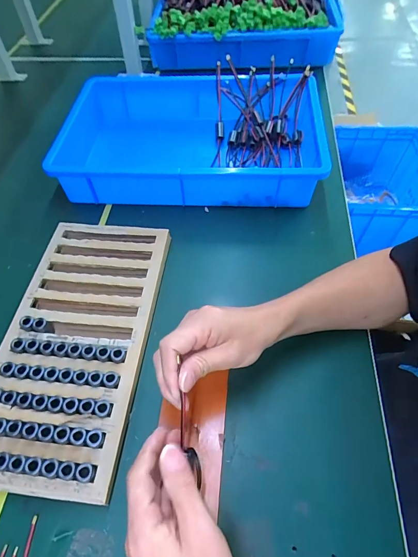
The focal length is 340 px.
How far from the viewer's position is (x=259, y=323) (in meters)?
0.33

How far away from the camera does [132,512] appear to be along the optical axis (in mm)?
239

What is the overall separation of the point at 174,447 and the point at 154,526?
2.17 inches

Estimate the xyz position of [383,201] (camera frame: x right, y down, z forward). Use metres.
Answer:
(0.569, -0.243, 1.162)

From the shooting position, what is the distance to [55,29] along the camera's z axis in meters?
0.85

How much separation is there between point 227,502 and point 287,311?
0.650ft

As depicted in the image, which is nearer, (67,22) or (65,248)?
(65,248)

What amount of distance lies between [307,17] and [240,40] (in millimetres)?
157

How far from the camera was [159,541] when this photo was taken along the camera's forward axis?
0.741 feet

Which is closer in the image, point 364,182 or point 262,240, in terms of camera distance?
point 262,240

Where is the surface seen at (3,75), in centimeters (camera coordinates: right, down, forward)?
(-45.8, -44.4, 77.1)

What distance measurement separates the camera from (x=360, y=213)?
3.113 feet

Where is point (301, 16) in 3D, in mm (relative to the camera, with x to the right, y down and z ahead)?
(181, -517, 732)

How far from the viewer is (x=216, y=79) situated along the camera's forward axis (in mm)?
621

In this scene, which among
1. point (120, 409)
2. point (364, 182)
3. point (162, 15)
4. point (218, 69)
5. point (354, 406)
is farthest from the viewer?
point (364, 182)

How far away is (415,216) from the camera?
94.5cm

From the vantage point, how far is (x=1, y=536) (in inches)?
11.82

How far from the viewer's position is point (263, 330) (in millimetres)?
329

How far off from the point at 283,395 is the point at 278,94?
53.4 centimetres

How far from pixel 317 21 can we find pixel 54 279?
728 mm

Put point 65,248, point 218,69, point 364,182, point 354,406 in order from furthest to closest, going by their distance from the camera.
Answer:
point 364,182 > point 218,69 > point 65,248 > point 354,406

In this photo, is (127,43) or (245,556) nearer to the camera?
(245,556)

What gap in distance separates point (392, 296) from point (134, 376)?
1.012 ft
